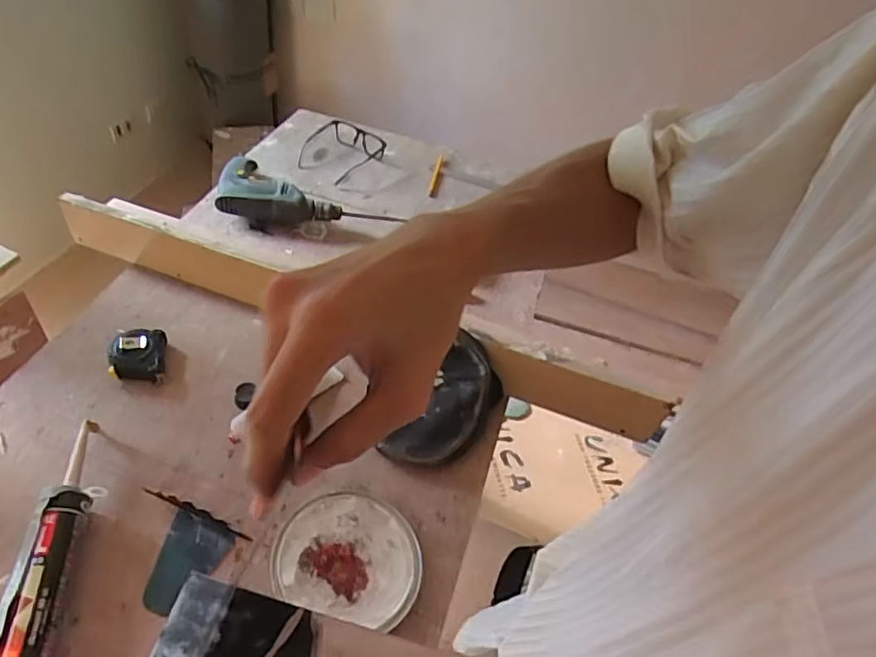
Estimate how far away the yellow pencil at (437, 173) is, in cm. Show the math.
Opposite edges: (443, 155), (430, 197)
True size across the line of sight ≈ 8.6 cm
Size in the image = sqrt((443 - 430)^2 + (197 - 155)^2) = 44 px
Focal length ≈ 580 px
Distance = focal length * true size / size in the image = 580 * 8.6 / 44 = 113.4 cm
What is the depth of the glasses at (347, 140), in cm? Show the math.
Opposite edges: (316, 129), (382, 161)
True size across the line of sight ≈ 14.4 cm
Size in the image = sqrt((382 - 316)^2 + (161 - 129)^2) = 73 px
Distance = focal length * true size / size in the image = 580 * 14.4 / 73 = 114.4 cm
